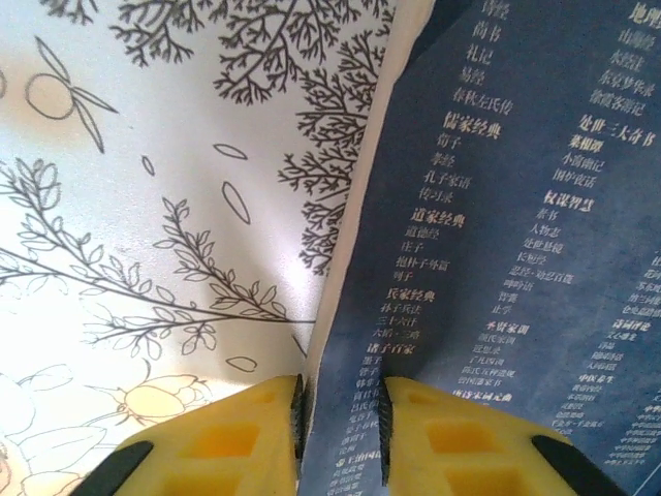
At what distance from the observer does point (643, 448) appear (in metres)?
0.125

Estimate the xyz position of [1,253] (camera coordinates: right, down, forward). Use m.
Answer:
(-0.060, 0.001, 0.072)

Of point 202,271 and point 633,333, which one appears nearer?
point 202,271

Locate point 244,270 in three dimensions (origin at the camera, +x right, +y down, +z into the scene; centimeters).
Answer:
(-1.8, 0.4, 8.2)

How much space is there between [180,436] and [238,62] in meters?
0.062

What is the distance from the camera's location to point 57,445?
0.308 feet

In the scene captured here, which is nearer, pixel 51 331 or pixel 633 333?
pixel 51 331

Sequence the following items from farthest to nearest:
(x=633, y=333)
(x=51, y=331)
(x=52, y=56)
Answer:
(x=633, y=333) → (x=51, y=331) → (x=52, y=56)

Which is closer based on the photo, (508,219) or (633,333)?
(508,219)

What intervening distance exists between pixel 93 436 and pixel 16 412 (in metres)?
0.017

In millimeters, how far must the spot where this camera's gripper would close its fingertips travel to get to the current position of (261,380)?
19

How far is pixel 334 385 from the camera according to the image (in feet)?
0.292

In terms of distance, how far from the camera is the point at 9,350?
0.265 ft

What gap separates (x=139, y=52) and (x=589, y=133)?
0.081 m

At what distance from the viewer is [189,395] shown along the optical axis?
0.094 meters

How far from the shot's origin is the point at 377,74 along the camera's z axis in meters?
0.070

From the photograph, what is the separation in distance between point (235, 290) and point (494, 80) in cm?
6.3

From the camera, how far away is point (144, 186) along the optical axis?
7.1 cm

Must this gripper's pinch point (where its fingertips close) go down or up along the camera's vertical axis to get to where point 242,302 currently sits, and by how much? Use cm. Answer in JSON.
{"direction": "up", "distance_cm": 2.3}

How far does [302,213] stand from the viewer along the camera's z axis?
79 mm

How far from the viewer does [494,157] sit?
7.5 centimetres

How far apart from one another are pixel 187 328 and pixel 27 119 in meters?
0.047

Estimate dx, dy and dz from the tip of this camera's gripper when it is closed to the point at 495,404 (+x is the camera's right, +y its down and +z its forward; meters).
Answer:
(0.040, 0.006, 0.009)

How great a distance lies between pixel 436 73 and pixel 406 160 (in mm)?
15

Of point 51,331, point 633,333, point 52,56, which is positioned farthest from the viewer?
point 633,333

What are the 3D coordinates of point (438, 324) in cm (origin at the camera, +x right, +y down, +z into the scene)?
(2.3, 1.7, 8.9)

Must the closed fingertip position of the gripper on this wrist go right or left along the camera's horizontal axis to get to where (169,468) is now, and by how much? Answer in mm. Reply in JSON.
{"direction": "left", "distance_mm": 26}
